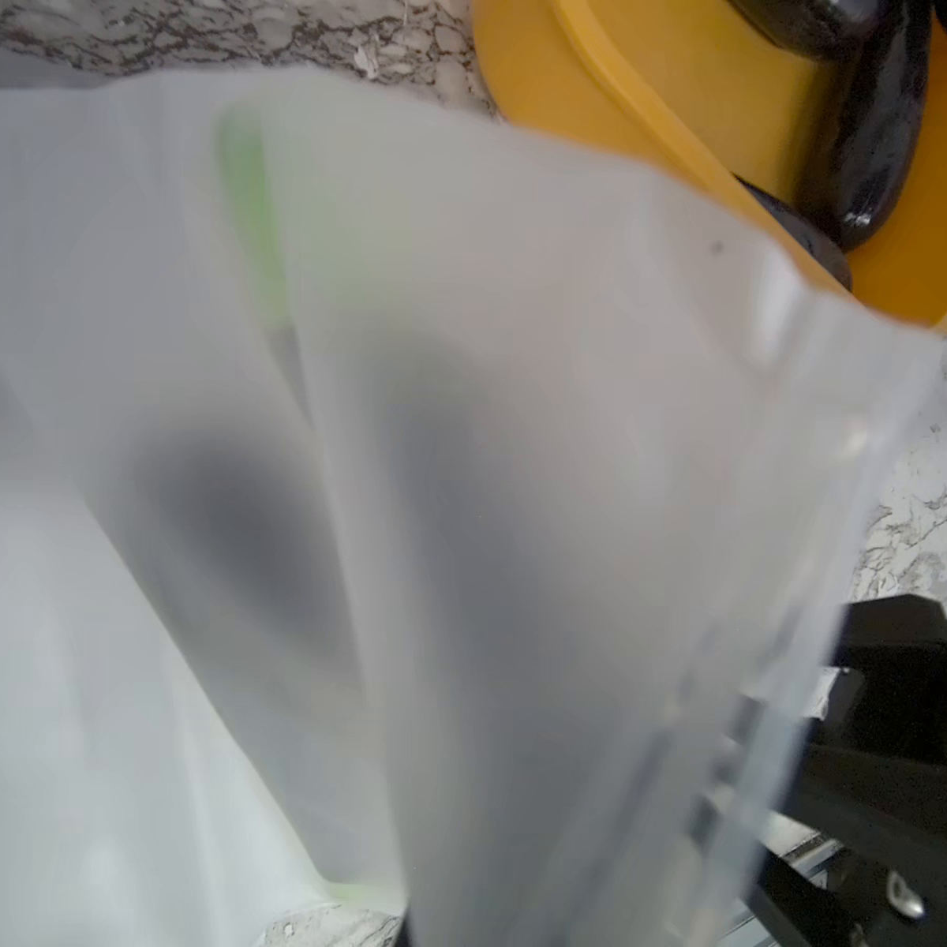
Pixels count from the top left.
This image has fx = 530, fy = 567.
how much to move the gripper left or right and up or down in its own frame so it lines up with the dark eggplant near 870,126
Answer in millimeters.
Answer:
right 188 mm, up 116 mm
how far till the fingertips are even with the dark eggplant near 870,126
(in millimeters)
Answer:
230 mm
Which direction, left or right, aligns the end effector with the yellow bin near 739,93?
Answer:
right
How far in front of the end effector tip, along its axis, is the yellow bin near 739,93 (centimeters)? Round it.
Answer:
25 cm
